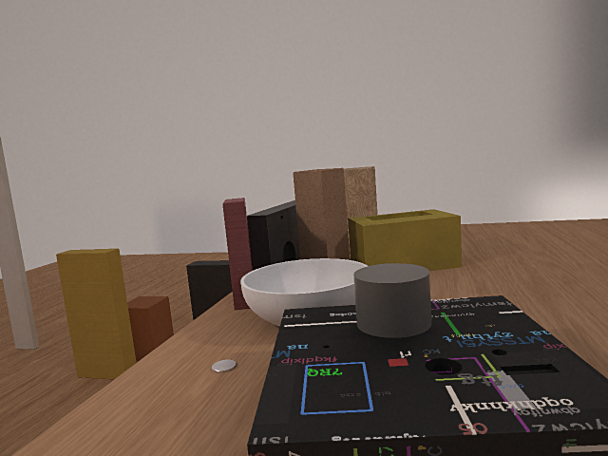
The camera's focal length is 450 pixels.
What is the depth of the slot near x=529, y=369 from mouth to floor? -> Roughly 3 mm
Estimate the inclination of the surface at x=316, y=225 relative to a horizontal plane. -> Roughly 90°
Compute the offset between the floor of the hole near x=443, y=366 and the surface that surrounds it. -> Roughly 8 mm
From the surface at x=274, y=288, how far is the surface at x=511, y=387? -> Roughly 294 mm
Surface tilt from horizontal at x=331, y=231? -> Roughly 90°
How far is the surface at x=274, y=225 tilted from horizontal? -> Roughly 90°
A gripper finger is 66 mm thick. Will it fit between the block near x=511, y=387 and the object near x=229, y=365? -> No
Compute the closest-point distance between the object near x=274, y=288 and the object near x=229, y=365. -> Roughly 52 mm
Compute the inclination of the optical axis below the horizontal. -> Roughly 9°
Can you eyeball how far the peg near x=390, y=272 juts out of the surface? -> Roughly 37 mm
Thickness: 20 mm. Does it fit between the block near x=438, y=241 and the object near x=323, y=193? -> No
